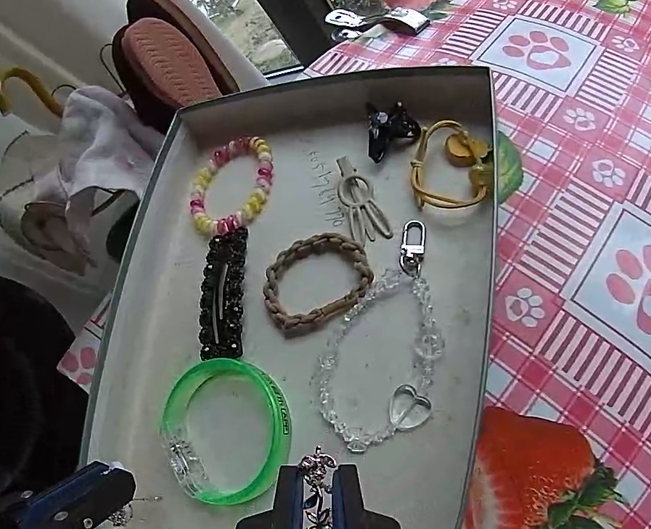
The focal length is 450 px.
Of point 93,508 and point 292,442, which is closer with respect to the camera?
point 93,508

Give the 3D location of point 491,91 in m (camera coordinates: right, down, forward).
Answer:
(0.085, -0.094, 0.210)

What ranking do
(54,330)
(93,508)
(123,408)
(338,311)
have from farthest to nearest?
(54,330) → (123,408) → (338,311) → (93,508)

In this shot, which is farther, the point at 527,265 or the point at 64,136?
the point at 64,136

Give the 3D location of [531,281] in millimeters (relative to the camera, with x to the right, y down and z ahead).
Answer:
(100, 4, 201)

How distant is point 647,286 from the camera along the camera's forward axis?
0.577 feet

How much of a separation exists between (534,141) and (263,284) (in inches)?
6.99

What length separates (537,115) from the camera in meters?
0.239

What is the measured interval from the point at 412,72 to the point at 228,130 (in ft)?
0.445

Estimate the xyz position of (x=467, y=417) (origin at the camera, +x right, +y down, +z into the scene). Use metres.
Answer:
(0.064, 0.066, 0.183)

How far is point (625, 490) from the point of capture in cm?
14.3

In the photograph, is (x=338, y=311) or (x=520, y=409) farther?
(x=338, y=311)

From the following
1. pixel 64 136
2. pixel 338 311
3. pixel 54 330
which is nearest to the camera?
pixel 338 311

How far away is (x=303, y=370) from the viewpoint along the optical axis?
22.0 centimetres

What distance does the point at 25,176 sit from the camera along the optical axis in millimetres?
588

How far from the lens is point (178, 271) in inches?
11.17

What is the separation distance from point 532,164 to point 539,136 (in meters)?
0.022

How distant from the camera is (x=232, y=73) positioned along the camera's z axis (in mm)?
674

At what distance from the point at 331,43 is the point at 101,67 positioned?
409 millimetres

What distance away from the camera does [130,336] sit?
262 millimetres

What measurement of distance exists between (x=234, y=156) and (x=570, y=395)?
10.00 inches

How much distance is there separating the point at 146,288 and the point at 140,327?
2.6 centimetres

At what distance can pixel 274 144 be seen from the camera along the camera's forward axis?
0.961 feet
